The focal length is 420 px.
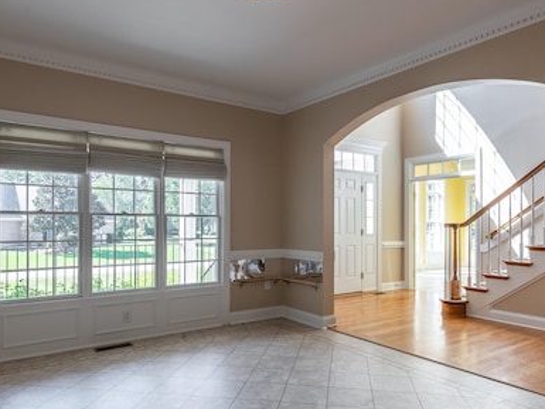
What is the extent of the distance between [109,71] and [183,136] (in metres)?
1.01

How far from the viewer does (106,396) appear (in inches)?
120

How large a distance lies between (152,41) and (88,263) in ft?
7.49

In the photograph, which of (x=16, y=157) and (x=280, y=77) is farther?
(x=280, y=77)

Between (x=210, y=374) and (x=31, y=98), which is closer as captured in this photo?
(x=210, y=374)

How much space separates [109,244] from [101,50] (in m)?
1.93

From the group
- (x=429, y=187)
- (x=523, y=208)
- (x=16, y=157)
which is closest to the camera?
(x=16, y=157)

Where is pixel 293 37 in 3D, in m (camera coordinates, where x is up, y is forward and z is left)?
(1.46, 3.79, -0.19)

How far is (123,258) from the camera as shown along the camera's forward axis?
458 cm

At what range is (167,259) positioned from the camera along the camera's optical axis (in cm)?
487

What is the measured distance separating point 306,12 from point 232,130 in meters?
2.27

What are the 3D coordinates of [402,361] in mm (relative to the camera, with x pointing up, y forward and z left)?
(-1459, 3786, -1208)

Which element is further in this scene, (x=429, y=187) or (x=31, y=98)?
(x=429, y=187)

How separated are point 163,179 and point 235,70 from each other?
145 cm

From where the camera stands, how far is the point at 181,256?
4985 mm

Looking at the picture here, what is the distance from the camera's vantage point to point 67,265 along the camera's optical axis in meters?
4.26

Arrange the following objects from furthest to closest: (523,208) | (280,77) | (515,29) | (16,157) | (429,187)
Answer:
(429,187) → (523,208) → (280,77) → (16,157) → (515,29)

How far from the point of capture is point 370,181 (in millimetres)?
7734

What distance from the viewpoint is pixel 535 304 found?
5.07 m

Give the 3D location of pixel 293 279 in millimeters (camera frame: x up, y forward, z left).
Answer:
(-995, 5466, -284)

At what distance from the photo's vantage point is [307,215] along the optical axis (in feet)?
17.6

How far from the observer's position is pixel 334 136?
197 inches

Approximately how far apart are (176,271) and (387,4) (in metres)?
3.48
